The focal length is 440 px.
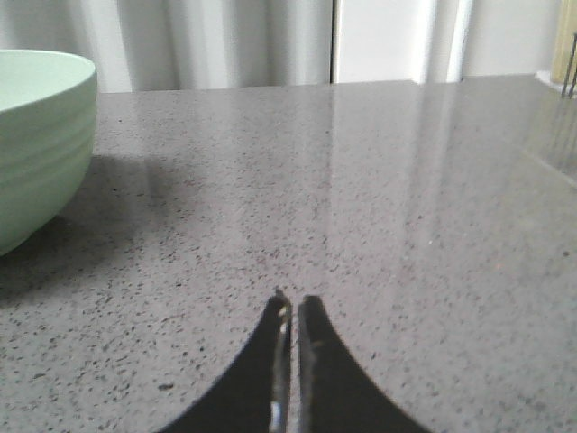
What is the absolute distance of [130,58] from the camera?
0.59 meters

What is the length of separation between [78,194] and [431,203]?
264mm

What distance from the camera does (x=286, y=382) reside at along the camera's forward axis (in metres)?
0.09

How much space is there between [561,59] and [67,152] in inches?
24.96

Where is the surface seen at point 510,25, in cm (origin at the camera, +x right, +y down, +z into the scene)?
(31.1, -25.8, 63.3)

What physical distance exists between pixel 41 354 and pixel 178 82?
50.2 cm

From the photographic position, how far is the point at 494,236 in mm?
283

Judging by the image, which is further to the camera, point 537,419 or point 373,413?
point 537,419

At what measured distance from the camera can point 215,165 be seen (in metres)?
0.39

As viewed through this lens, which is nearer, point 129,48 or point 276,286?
point 276,286

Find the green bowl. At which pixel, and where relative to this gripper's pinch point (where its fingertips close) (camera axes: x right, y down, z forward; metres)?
[36, 136], offset (-0.122, -0.065, 0.095)

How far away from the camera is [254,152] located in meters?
0.41

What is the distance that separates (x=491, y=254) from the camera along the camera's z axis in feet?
0.87

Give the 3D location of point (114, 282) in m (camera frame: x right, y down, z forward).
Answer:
(-0.097, 0.041, 0.243)

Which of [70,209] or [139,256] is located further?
[70,209]

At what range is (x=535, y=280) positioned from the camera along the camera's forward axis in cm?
24.5

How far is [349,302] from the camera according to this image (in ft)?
0.75

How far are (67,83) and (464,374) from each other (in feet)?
0.99
